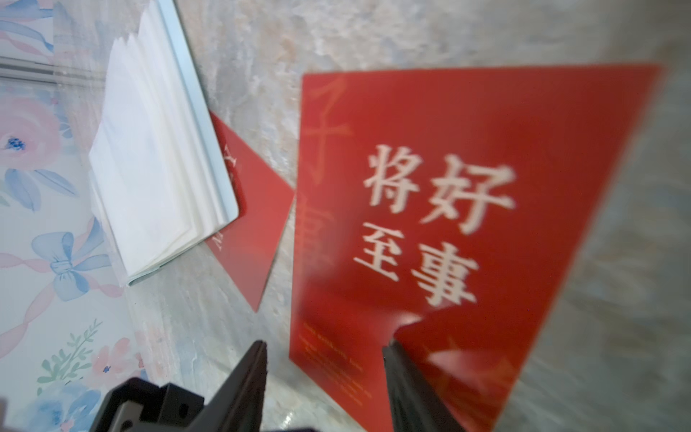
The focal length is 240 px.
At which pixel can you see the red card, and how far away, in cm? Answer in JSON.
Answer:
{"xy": [448, 179], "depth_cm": 7.4}

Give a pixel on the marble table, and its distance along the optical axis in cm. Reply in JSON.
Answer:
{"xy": [373, 33], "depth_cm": 8.0}

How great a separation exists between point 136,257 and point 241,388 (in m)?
0.261

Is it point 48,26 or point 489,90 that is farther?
point 48,26

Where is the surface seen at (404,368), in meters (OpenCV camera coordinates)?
(0.023, 0.045, 0.076)

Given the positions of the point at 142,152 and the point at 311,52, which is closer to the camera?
the point at 311,52

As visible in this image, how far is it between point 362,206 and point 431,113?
38 mm

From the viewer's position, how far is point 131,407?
0.401ft

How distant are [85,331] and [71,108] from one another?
0.439m

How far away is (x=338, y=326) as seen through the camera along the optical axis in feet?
0.382

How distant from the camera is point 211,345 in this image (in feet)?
0.758

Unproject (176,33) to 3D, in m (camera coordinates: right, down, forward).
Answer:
(-0.100, -0.111, 0.157)

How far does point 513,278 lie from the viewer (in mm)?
68

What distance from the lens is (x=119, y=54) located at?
197 mm

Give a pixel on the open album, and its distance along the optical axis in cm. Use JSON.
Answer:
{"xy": [157, 150], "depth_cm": 19.3}

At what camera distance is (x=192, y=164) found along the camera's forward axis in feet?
0.539

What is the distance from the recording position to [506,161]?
0.211 ft

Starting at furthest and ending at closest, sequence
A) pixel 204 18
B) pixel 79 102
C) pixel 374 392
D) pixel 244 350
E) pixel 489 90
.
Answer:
pixel 79 102
pixel 244 350
pixel 204 18
pixel 374 392
pixel 489 90

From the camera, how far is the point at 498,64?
0.062m

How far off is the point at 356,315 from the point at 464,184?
6.8cm
